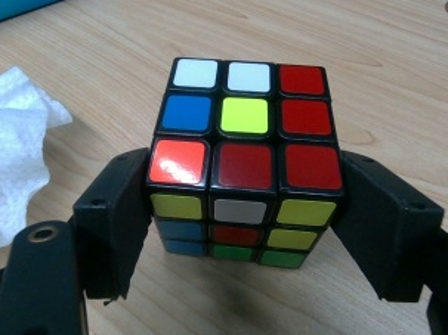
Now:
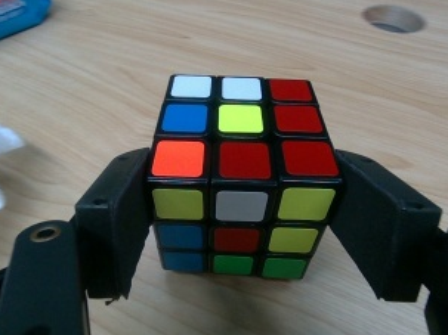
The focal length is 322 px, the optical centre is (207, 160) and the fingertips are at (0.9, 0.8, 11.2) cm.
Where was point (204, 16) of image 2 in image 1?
out of view
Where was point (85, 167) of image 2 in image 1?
[127, 146]
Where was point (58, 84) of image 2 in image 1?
[108, 56]
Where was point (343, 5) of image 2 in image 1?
out of view
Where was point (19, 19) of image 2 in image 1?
out of view
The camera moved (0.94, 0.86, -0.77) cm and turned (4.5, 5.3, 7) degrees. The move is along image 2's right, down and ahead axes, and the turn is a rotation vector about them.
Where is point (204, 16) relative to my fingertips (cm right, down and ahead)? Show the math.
Match in image 1: out of view, so can't triangulate
Depth by eye ≈ 27.2 cm
Right of the camera = (x − centre x) × depth ÷ focal length = (204 − 207) × 27.2 ÷ 322 = -0.3 cm
Down from the camera = (y − centre y) × depth ÷ focal length = (16 − 160) × 27.2 ÷ 322 = -12.2 cm
From the fingertips = (right, down, depth) − fingertips = (-0.3, -12.2, 27.2) − (0.9, 0.8, 11.2) = (-1.2, -13.0, 16.0) cm
Between the fingers? no
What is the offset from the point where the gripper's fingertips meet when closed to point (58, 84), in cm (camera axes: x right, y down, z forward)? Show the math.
Match in image 1: (108, 56)
Lens distortion: small
Without the rotation = (108, 56) rotated by (-4.5, -5.3, -7) degrees = (66, 95)
Shift in y = 95 − 84 = 11 px
Pixels from centre = 95 − 160 = -65 px
Depth = (focal length × move down − pixels from centre × move ahead) ÷ shift = (322 × 0.86 − (-65) × (-0.77)) ÷ 11 = (276.92 − 50.05) ÷ 11 = 226.87 ÷ 11 = 20.6 cm
Right of the camera = (x − centre x) × depth ÷ focal length = (58 − 207) × 20.6 ÷ 322 = -9.5 cm
Down from the camera = (y − centre y) × depth ÷ focal length = (84 − 160) × 20.6 ÷ 322 = -4.9 cm
From the fingertips = (right, down, depth) − fingertips = (-9.5, -4.9, 20.6) − (0.9, 0.8, 11.2) = (-10.4, -5.7, 9.4) cm
Between the fingers? no
